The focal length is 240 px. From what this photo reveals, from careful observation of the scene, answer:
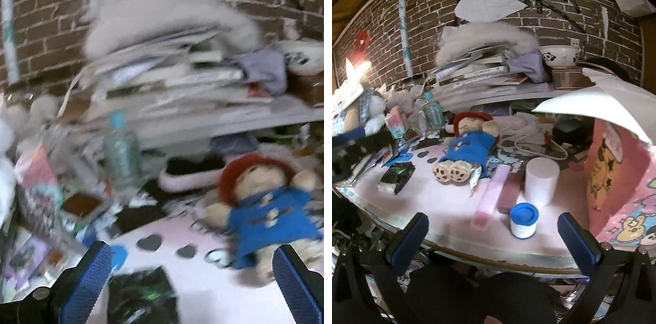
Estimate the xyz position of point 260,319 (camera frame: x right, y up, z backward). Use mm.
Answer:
(80, -131, -158)

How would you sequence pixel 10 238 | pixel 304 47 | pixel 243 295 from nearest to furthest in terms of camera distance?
pixel 243 295
pixel 10 238
pixel 304 47

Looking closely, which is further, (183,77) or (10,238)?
(183,77)

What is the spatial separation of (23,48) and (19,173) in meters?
0.540

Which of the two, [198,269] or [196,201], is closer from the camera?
[198,269]

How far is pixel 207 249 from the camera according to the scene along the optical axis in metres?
0.236

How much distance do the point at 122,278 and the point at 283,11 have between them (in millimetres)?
757

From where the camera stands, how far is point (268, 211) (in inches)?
8.18

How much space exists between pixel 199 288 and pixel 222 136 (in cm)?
25.9

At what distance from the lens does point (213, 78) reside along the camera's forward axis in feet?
1.194

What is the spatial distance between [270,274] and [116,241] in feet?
0.553

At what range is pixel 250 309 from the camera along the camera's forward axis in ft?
0.551

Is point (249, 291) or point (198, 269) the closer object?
point (249, 291)

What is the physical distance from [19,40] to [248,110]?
2.245 ft

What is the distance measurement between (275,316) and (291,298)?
0.389 ft

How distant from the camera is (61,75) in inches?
25.01

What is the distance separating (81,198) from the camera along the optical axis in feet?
1.022

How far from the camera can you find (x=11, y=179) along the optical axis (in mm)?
248

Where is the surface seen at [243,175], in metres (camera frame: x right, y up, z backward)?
(0.084, -0.013, -0.236)

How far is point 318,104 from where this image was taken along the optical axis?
1.119 feet

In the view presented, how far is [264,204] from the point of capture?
21.5cm

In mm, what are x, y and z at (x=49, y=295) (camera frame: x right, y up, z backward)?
(-41, -46, -69)

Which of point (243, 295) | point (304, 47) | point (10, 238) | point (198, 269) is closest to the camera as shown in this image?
point (243, 295)
